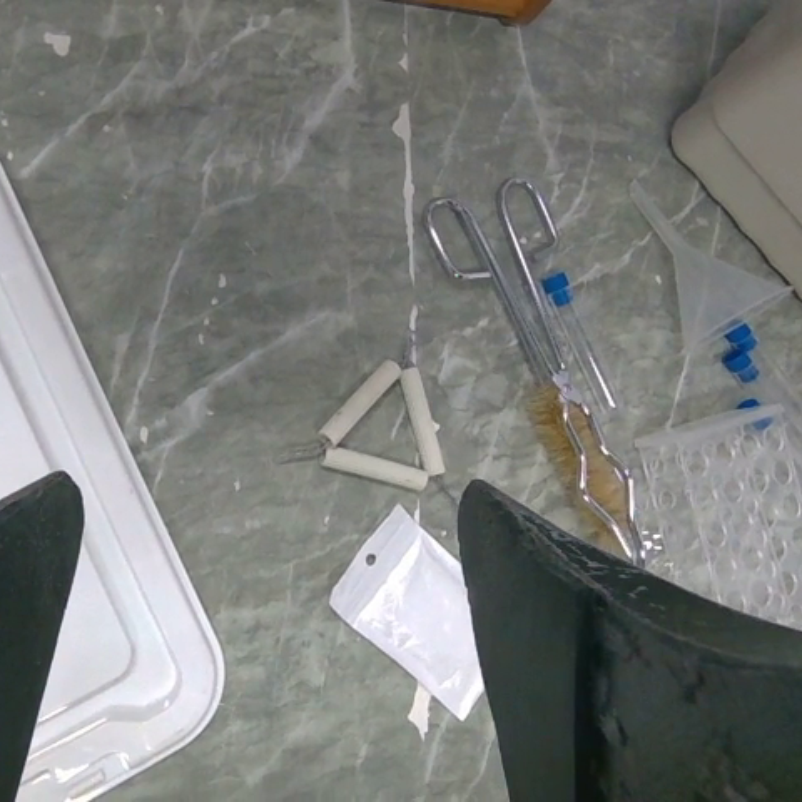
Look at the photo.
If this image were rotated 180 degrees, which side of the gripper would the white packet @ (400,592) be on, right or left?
left
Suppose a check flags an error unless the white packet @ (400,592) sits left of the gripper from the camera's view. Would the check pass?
no
